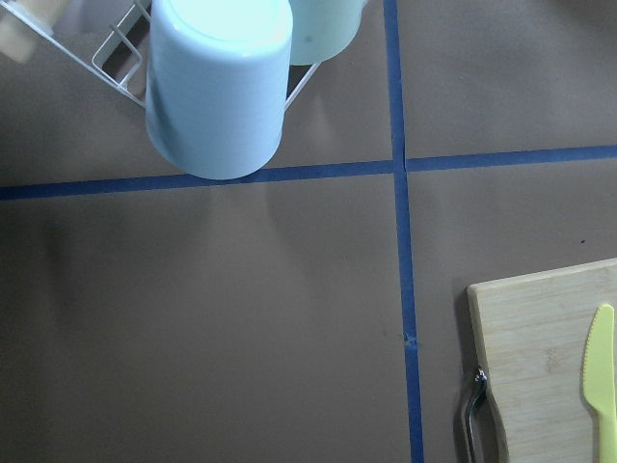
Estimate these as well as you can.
1. I'd like the distance from the camera to pixel <119, 201>. Roughly is fine.
34 centimeters
2. how far pixel <224, 385> from pixel <347, 432>
Roughly is fine.
10 centimeters
3. How far into the scene is pixel <585, 398>, counting from the camera? Roughly is fine.
33 centimeters
4. Is pixel <343, 307> more than 60 centimeters from where the picture was taken?
no
5. how far apart pixel <343, 307> and pixel <250, 345>
Roughly is fine.
8 centimeters
